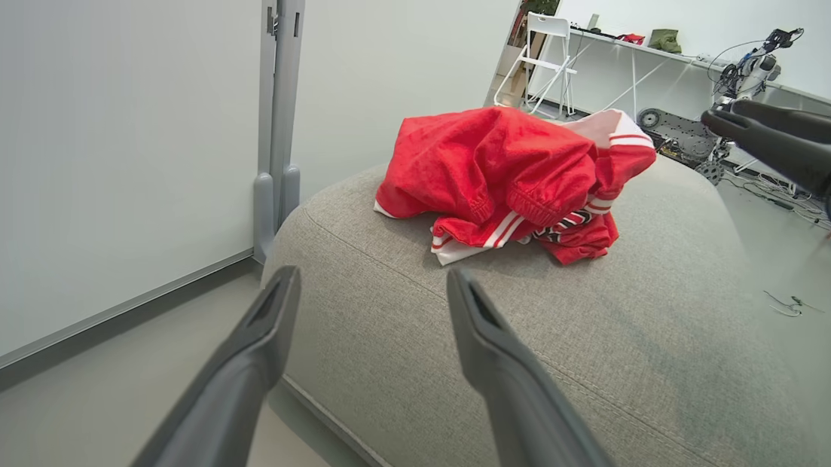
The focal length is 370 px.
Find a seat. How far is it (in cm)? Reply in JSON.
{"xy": [596, 340], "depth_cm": 29.6}
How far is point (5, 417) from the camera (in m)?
0.457
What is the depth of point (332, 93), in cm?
70.9
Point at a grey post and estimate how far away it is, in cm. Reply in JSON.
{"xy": [276, 128], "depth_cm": 64.7}
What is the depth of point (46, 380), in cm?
51.0
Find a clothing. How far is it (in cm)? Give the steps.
Pixel: (512, 176)
Edges: (380, 184), (624, 184)
Span in pixels = 624 - 380 = 244 px
True span ≈ 21.4 cm
Depth = focal length · true span / span in pixels = 370 · 21.4 / 244 = 32.5 cm
